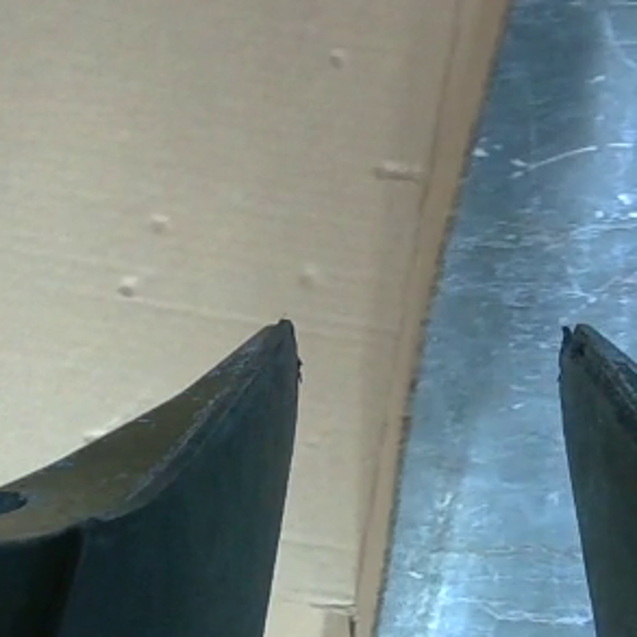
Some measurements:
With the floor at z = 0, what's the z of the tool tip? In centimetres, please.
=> The drop is 8.4 cm.
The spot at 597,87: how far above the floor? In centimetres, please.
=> Its height is 0.0 cm.
